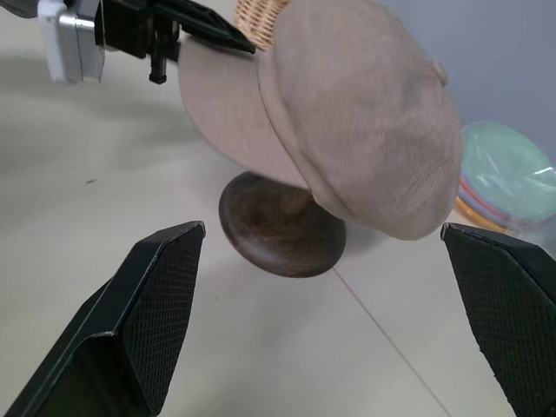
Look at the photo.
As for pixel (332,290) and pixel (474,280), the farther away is pixel (332,290).
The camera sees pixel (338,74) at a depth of 20.0 cm.
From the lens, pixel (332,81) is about 20.1 cm away.
